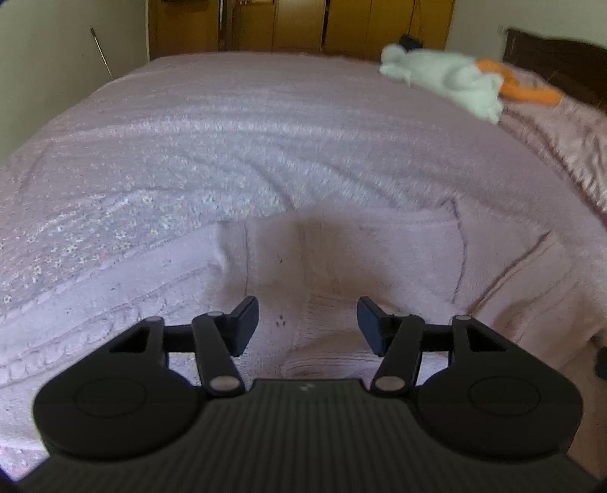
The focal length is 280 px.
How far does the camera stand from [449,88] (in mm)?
775

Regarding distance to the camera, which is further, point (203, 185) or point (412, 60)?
point (412, 60)

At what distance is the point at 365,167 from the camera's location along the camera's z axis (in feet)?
1.166

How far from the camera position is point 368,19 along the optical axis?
197.0cm

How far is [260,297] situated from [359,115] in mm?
426

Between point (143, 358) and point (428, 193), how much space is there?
1.130 feet

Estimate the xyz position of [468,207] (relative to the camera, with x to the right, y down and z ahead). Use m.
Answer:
(0.208, -0.038, 0.322)

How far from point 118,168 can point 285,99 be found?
0.346m

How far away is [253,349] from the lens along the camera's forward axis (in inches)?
6.83

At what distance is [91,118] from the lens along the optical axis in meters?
0.397

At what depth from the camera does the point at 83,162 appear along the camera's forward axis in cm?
29.5

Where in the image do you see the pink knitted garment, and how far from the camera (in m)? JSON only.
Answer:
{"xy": [341, 265], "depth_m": 0.233}

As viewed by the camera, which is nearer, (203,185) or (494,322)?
(494,322)

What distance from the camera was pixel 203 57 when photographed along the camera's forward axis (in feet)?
2.770

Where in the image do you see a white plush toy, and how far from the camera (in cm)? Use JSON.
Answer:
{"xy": [444, 79], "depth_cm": 77.8}

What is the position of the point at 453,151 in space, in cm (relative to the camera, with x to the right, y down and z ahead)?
(26.9, -15.6, 45.8)

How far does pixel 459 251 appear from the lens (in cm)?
26.3

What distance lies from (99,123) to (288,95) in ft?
1.254

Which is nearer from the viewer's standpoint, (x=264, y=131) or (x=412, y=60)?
(x=264, y=131)
